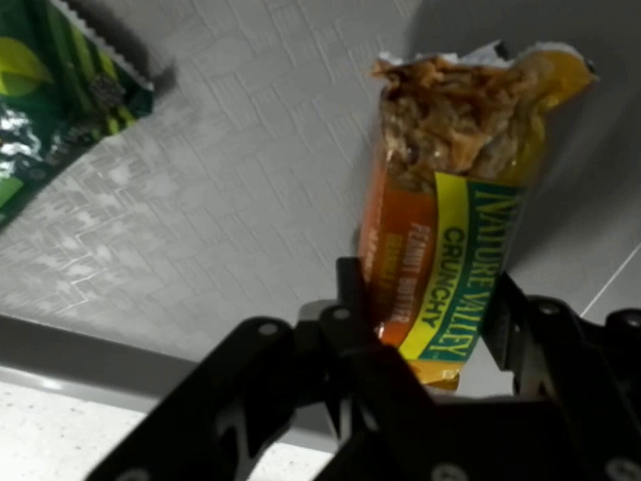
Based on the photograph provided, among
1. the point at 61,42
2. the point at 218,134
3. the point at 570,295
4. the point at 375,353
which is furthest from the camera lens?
the point at 570,295

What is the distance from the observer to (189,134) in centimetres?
15.3

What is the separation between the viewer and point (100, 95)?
13.5 cm

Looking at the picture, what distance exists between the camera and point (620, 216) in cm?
16.2

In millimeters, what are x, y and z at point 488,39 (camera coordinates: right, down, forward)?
(46, -55, 134)

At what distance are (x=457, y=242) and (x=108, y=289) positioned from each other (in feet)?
0.435

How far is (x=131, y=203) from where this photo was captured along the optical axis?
0.551 ft

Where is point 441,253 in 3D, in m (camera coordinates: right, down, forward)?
(0.032, 0.004, 0.132)

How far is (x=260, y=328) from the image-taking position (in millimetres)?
120

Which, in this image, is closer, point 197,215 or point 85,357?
point 197,215

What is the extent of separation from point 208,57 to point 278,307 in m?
0.095

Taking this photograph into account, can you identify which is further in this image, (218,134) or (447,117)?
(218,134)

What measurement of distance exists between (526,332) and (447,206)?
3.6cm

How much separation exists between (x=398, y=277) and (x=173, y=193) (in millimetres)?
80

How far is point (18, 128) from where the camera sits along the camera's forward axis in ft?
0.419

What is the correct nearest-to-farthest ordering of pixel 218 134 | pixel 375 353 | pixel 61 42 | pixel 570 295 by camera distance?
pixel 375 353
pixel 61 42
pixel 218 134
pixel 570 295

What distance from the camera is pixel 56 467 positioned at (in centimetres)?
26.5

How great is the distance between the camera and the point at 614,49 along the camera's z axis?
0.133 metres

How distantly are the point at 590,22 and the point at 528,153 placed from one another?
0.142 feet

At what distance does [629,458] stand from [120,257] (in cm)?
16.3

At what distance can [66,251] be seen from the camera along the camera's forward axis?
18.0 cm

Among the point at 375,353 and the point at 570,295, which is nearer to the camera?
the point at 375,353

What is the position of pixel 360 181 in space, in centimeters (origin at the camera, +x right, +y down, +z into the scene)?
(1.3, -1.9, 15.9)
